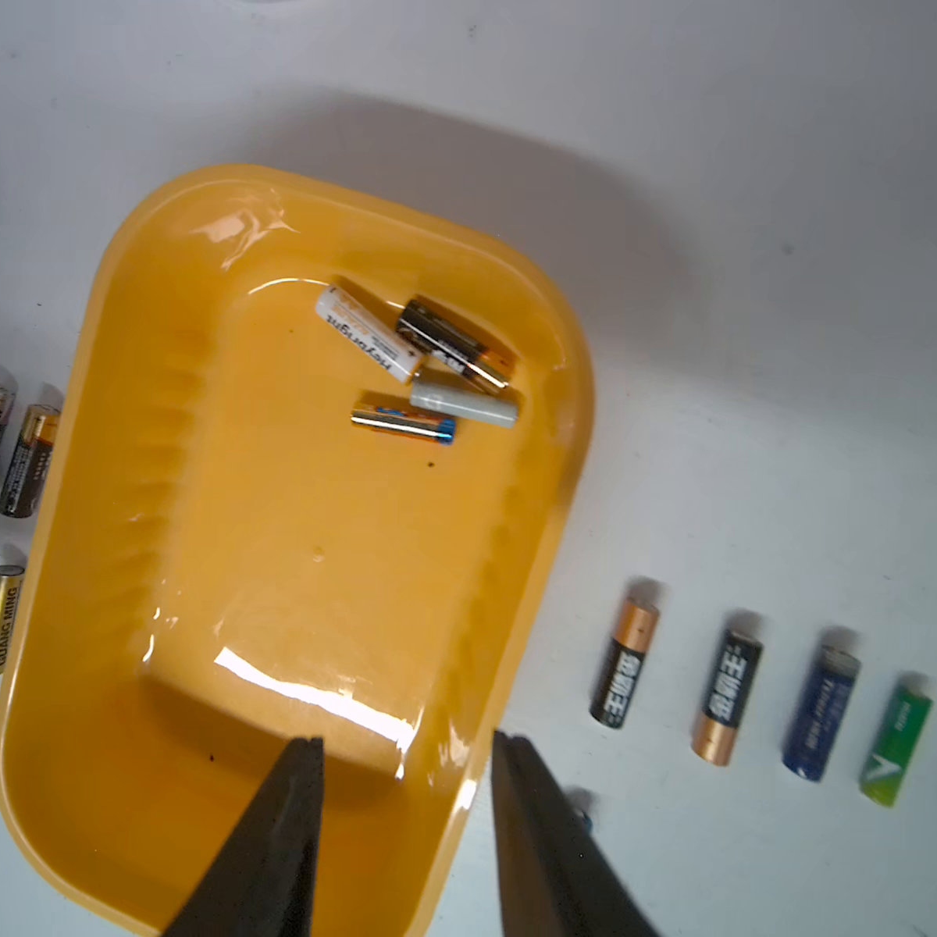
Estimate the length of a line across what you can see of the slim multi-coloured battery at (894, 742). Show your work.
Real size ≈ 4.4 cm
Edges: (873, 800), (915, 689)
Size in pixels = √((915 - 873)² + (800 - 689)²) = 119 px
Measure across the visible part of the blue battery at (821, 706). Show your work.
Real size ≈ 4.8 cm
Edges: (798, 775), (841, 651)
Size in pixels = √((841 - 798)² + (775 - 651)²) = 131 px
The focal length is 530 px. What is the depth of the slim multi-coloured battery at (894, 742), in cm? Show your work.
Depth = focal length · real size / size in pixels = 530 · 4.4 / 119 = 19.6 cm
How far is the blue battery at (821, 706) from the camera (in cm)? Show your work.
Depth = focal length · real size / size in pixels = 530 · 4.8 / 131 = 19.4 cm
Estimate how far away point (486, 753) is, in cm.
16.1
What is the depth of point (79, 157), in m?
0.232
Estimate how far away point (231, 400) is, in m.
0.230
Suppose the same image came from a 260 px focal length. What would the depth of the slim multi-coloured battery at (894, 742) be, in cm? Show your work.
Depth = focal length · real size / size in pixels = 260 · 4.4 / 119 = 9.6 cm
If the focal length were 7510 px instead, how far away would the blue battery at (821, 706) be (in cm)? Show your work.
Depth = focal length · real size / size in pixels = 7510 · 4.8 / 131 = 275.2 cm
